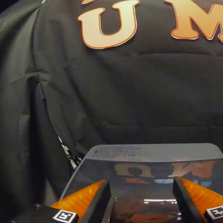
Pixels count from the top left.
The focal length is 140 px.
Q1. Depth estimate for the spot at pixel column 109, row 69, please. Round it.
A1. That's 63cm.

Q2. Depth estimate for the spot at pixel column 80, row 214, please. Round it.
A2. That's 7cm.

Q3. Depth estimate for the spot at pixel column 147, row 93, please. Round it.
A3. That's 60cm.

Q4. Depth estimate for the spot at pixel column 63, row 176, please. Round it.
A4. That's 81cm.

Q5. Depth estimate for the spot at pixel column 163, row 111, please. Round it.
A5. That's 60cm.

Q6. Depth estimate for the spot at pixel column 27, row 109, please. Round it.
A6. That's 64cm.

